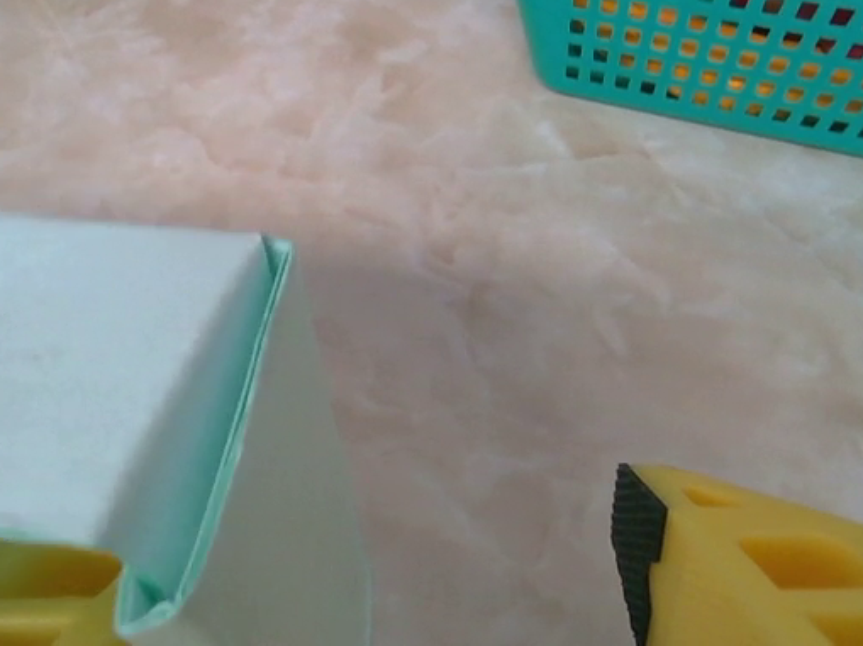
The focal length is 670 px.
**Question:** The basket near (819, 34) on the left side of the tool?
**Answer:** No.

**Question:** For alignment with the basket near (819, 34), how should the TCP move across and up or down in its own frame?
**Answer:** Right: 0.127 metres, then up: 0.040 metres.

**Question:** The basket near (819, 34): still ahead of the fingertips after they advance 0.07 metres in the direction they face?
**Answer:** Yes.

